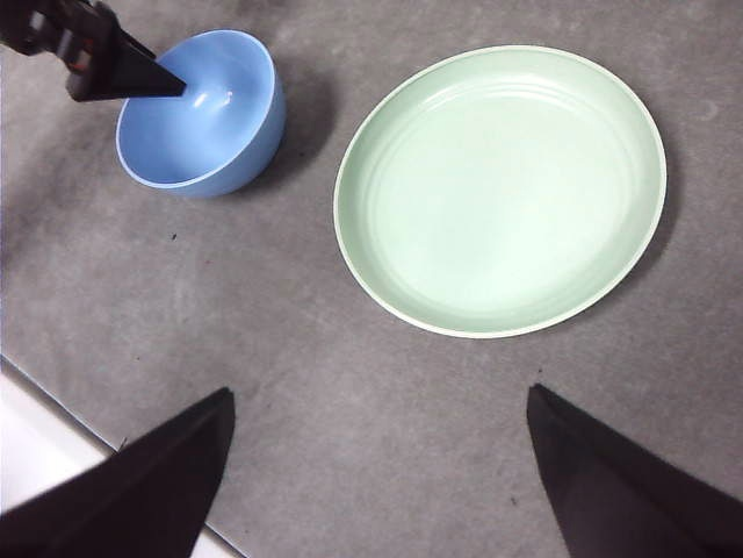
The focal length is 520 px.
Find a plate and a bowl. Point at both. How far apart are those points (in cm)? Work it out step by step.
Plate: pixel (499, 187), depth ≈ 34.2 cm
Bowl: pixel (203, 111), depth ≈ 43.5 cm
Offset across the image ≈ 23.8 cm
Depth offset = 43.5 - 34.2 = 9.3 cm
Total distance = √(offset across the image² + depth offset²) = √(23.8² + 9.3²) = 25.6 cm
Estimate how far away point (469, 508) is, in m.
0.29
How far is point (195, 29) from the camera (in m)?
0.50
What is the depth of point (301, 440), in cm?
33.1
